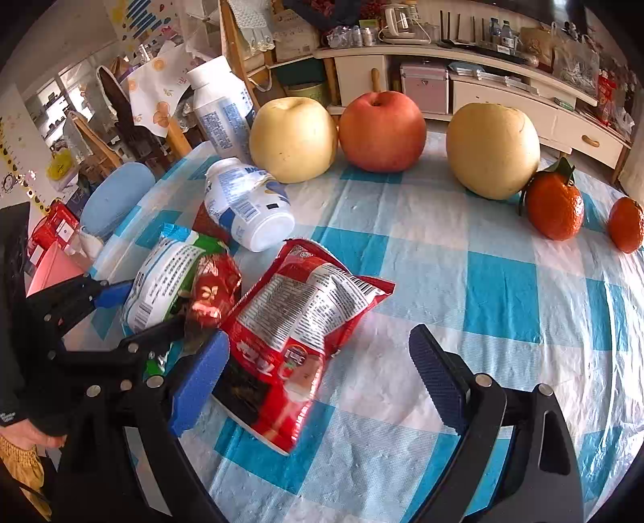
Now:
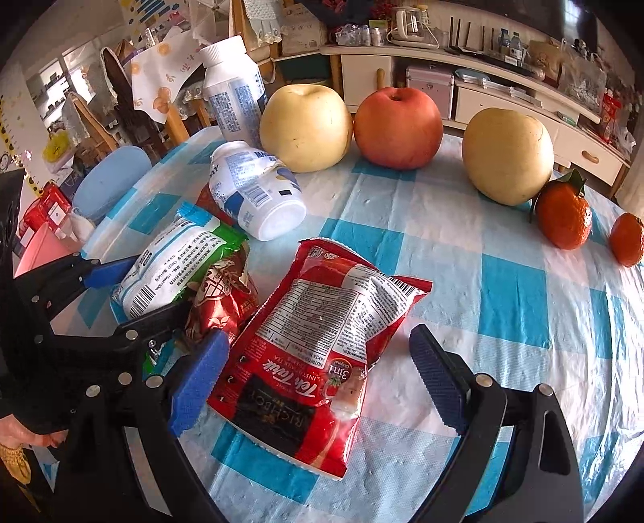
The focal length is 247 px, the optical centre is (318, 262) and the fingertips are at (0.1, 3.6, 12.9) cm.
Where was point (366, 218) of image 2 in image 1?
[353, 224]
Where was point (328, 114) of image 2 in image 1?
[310, 125]
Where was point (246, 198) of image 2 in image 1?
[237, 214]
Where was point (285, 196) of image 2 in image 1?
[272, 209]
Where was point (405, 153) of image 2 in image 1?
[387, 157]
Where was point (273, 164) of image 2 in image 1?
[263, 178]
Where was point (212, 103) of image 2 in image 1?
[203, 123]
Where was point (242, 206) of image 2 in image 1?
[234, 221]
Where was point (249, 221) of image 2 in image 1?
[241, 235]
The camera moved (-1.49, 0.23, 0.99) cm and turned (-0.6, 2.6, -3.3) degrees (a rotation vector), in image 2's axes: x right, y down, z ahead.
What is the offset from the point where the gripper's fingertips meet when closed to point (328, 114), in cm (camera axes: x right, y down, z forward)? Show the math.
In image 1: (310, 125)
Lens distortion: large, but it mostly cancels out here
Without the rotation = (310, 125) rotated by (0.6, -2.6, 3.3) degrees = (307, 121)
Shift in x = 307 - 328 = -21 px
Pixels from centre = 307 - 318 = -11 px
Depth = (focal length × move right - pixels from centre × move ahead) / shift = (247 × (-1.49) - (-11) × 0.99) / (-21) = (-368.03 - (-10.89)) / (-21) = -357.14 / (-21) = 17.0 cm
Right of the camera ≈ 0.8 cm
Down from the camera ≈ -11.8 cm
From the fingertips = (right, down, depth) - fingertips = (0.8, -11.8, 17.0) - (0.1, 3.6, 12.9) = (0.7, -15.4, 4.1) cm
Between the fingers? no
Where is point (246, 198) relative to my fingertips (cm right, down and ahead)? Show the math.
In image 1: (237, 214)
Lens distortion: small
Without the rotation = (237, 214) rotated by (0.6, -2.6, 3.3) degrees = (227, 206)
Shift in x = 227 - 246 = -19 px
Pixels from centre = 227 - 318 = -91 px
Depth = (focal length × move right - pixels from centre × move ahead) / shift = (247 × (-1.49) - (-91) × 0.99) / (-19) = (-368.03 - (-90.09)) / (-19) = -277.94 / (-19) = 14.6 cm
Right of the camera ≈ -4.5 cm
Down from the camera ≈ -4.0 cm
From the fingertips = (right, down, depth) - fingertips = (-4.5, -4.0, 14.6) - (0.1, 3.6, 12.9) = (-4.6, -7.6, 1.7) cm
Between the fingers? no
